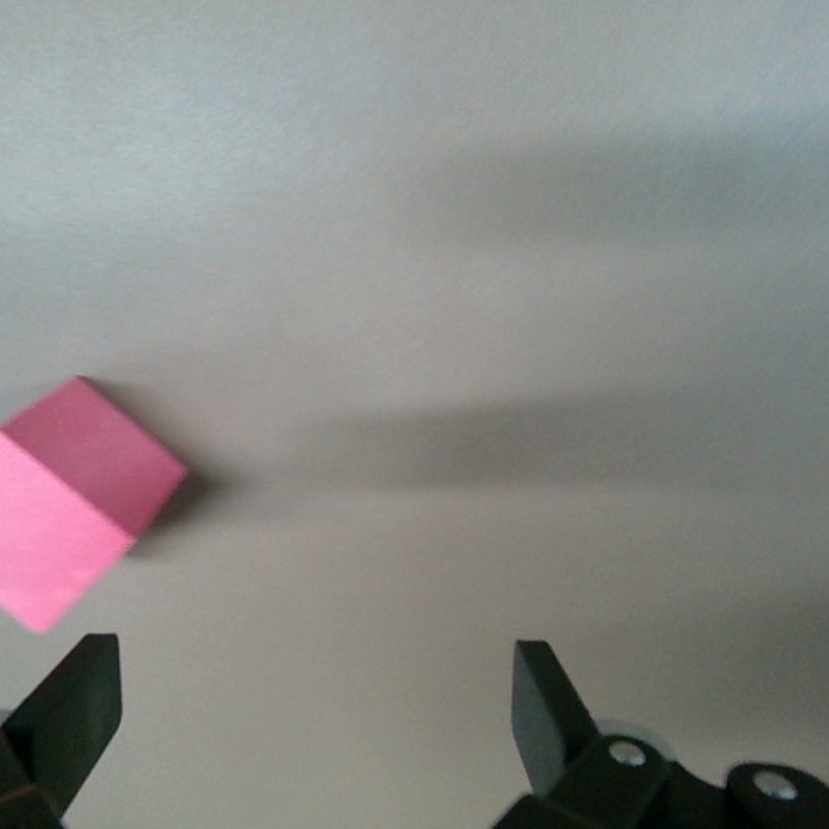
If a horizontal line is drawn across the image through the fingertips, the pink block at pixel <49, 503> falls above it.
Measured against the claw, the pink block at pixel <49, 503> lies left.
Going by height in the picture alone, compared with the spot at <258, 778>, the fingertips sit higher.
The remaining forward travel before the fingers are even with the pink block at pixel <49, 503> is 0.07 m.
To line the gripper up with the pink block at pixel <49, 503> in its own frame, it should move 0.10 m left and 0.03 m up.
